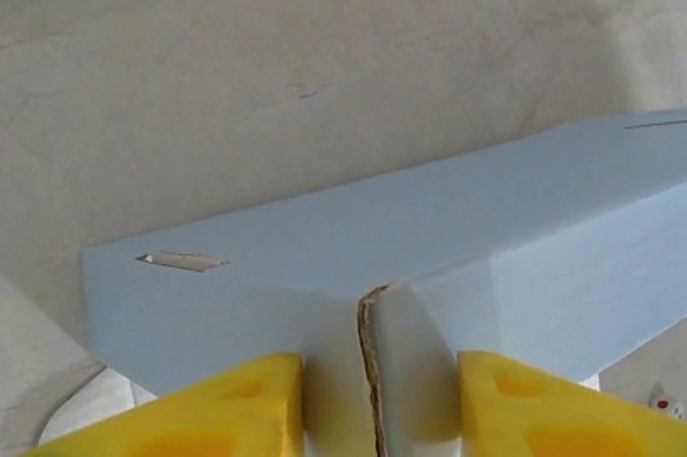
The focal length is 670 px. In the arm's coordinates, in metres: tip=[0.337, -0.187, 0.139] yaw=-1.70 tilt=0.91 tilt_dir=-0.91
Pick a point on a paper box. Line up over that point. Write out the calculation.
Paper box: pixel (552, 247)
Where the gripper would land: (376, 390)
Offset right in the picture ≈ 0.031 m
Offset up in the picture ≈ 0.019 m
Picture right, in the arm's axes = (cos(yaw), sin(yaw)) = (cos(-1.70), sin(-1.70)) = (-0.129, -0.992)
Picture up, in the arm's axes = (-sin(yaw), cos(yaw)) = (0.992, -0.129)
Move = offset right · picture right + offset up · picture up = 0.031 · (-0.129, -0.992) + 0.019 · (0.992, -0.129) = (0.015, -0.033) m
New position = tip + move = (0.337, -0.187) + (0.015, -0.033) = (0.352, -0.220) m
Distance to move = √(0.015² + (-0.033)²) = 0.036 m
Lined up to begin with (within 0.02 m)? 0.036 ≥ 0.02, so no
